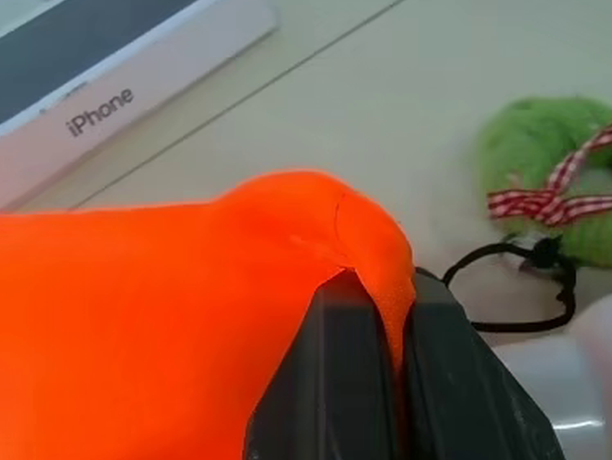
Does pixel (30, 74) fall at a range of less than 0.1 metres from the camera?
no
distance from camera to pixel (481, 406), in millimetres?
65 millimetres
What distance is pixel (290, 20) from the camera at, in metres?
0.29 metres
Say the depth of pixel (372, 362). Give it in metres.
0.07 metres
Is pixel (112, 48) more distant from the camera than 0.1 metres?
yes
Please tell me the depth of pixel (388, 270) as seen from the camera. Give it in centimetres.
8 centimetres
